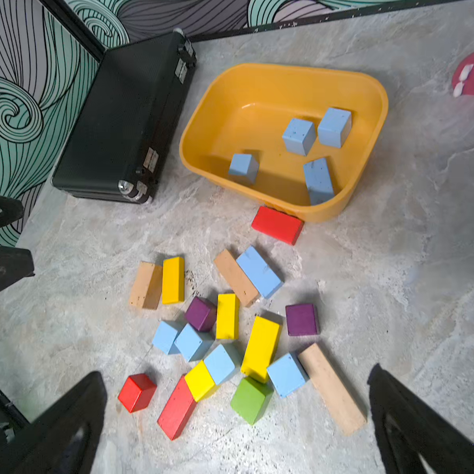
the wooden brick located at (x=146, y=288) width estimate (centimeters) = 4.0
depth of the wooden block located at (x=348, y=417) (centimeters) = 24.9
closest between the wooden brick located at (x=146, y=288) and the yellow tub located at (x=249, y=106) = wooden brick
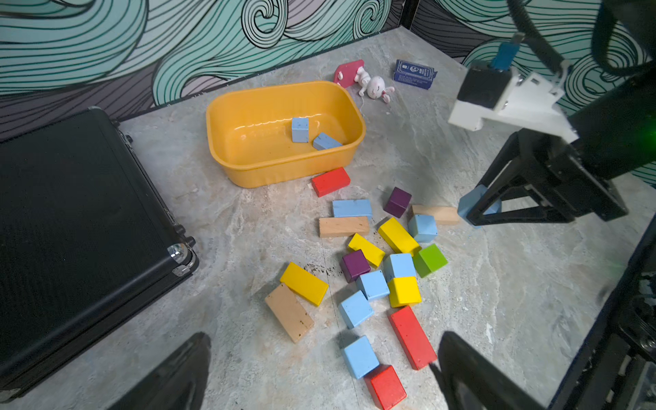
the blue cube located at (x=358, y=353) width estimate (centimeters) = 3.2
depth of the blue brick located at (x=372, y=284) (centimeters) = 29.0
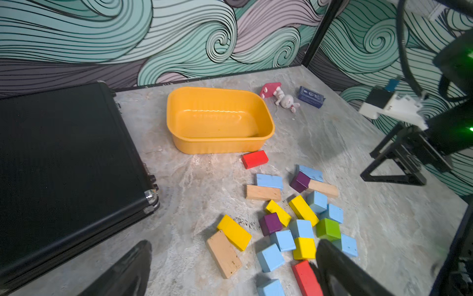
depth of the black case located at (x=76, y=185) (centimeters) = 23.8
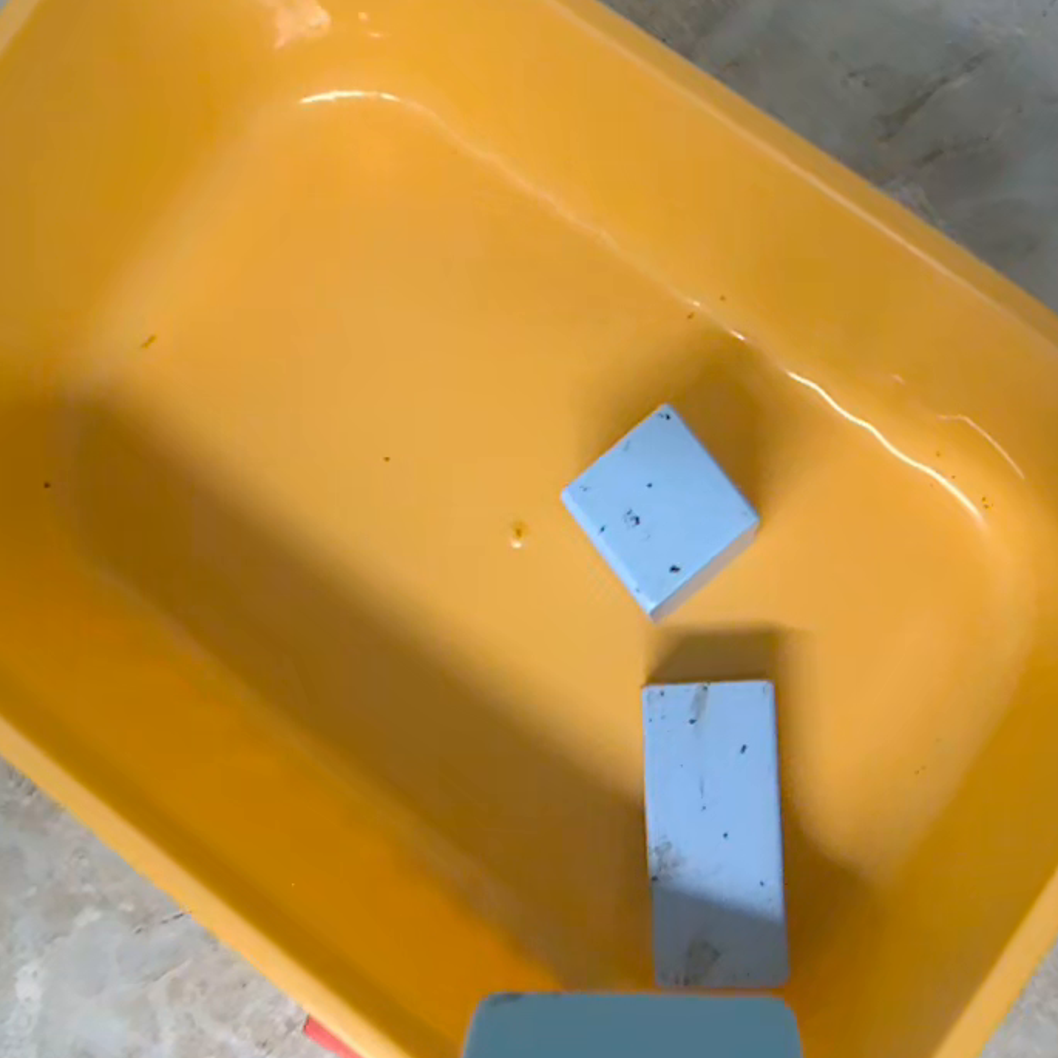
depth of the light blue cube located at (x=663, y=519) (centimeters) = 20.6
